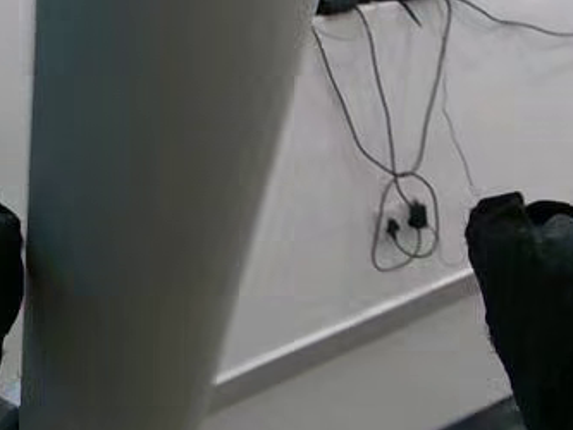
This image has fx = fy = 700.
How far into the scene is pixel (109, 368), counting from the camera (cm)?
9.7cm.
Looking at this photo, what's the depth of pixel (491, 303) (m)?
0.103m.
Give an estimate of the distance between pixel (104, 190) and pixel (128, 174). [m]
0.004m.
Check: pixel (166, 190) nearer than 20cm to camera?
Yes.
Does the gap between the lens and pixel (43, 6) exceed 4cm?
Yes.
